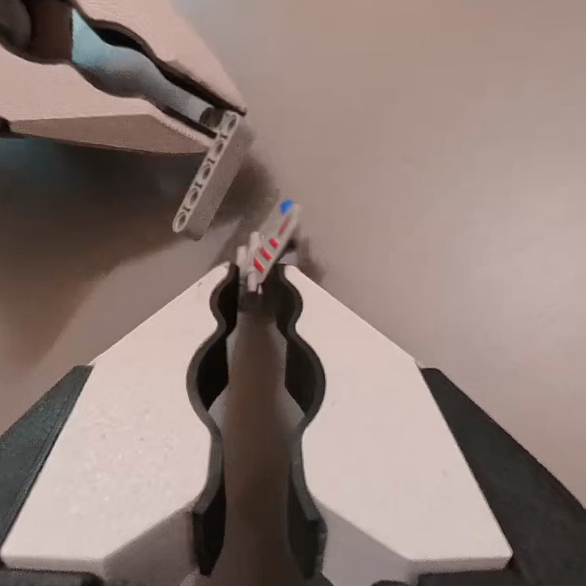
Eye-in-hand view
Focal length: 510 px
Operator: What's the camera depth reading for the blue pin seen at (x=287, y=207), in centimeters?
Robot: Its depth is about 14.6cm.
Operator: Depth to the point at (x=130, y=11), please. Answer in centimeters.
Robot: Looks like 14.5cm.
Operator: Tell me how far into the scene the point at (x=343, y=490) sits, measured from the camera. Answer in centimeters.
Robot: Roughly 7.2cm.
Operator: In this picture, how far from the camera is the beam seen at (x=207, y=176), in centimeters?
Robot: Roughly 15.8cm.
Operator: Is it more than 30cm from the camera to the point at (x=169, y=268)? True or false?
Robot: False
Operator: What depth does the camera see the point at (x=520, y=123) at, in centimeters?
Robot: Around 14.9cm.
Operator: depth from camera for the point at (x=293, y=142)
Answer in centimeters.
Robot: 18.0cm or so.
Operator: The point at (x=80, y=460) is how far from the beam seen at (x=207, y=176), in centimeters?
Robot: They're about 10.4cm apart.
